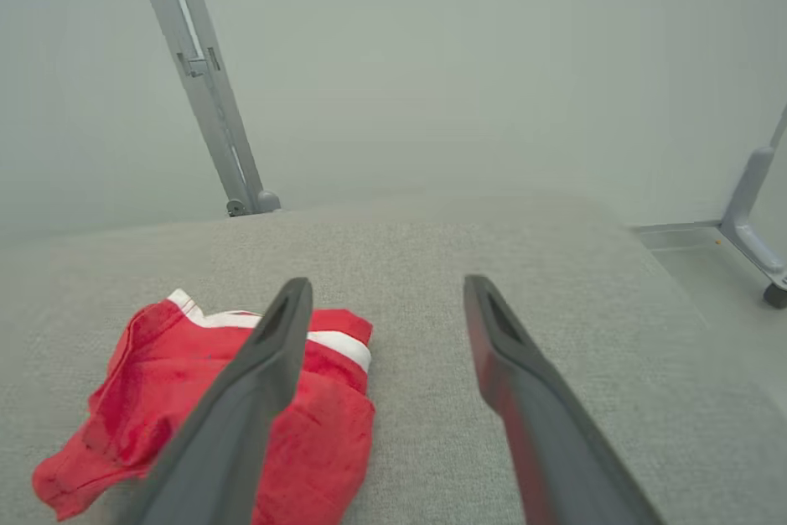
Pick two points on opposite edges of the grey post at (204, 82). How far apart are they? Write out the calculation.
Real size: about 7.0 cm
Opposite edges: (185, 89), (226, 74)
Size in the image = sqrt((226 - 185)^2 + (89 - 74)^2) = 44 px
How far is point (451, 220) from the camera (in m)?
0.429
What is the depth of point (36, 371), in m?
0.313
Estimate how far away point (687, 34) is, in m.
0.627
